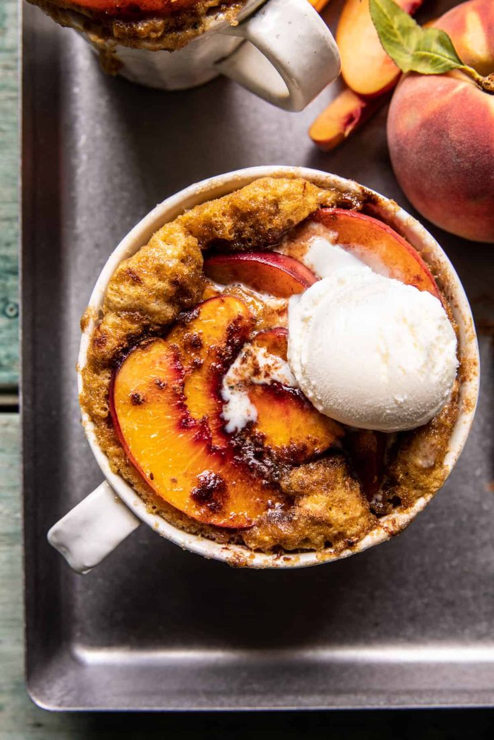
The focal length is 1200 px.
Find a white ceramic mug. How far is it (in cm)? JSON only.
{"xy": [131, 509], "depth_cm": 31.8}
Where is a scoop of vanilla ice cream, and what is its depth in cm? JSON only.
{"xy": [371, 349], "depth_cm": 30.1}
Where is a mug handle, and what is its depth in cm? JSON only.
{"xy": [92, 528], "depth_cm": 31.8}
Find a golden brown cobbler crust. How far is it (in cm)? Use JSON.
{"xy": [180, 290], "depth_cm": 31.2}
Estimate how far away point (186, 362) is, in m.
0.312
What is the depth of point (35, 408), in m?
0.371
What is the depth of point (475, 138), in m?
0.335
